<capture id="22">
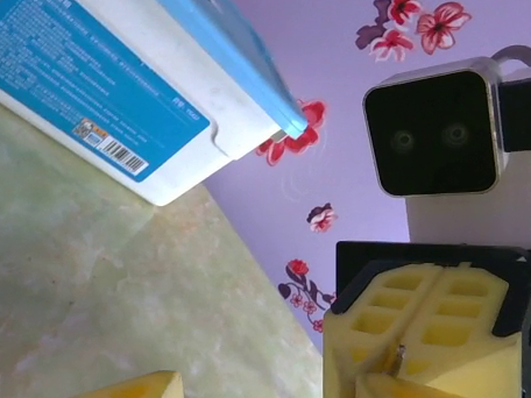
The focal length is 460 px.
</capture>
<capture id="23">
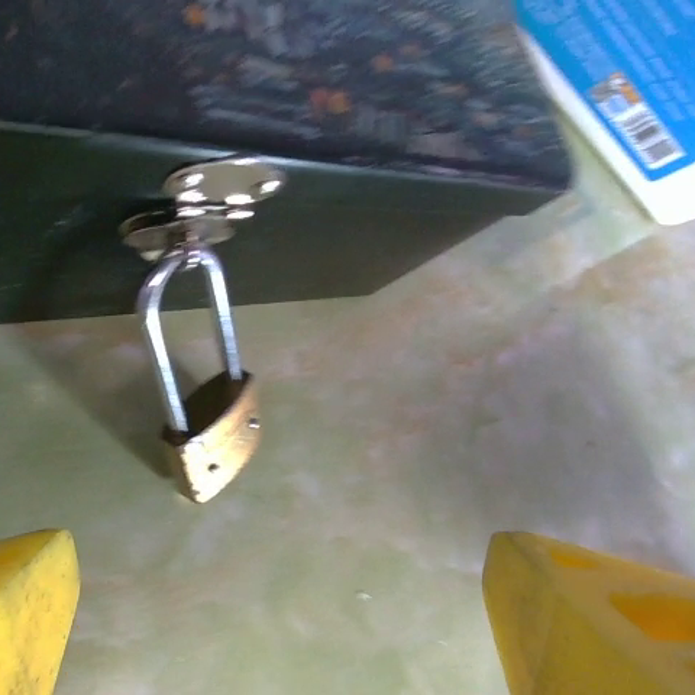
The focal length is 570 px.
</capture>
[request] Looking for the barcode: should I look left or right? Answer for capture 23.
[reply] right
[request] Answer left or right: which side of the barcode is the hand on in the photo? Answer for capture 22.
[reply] right
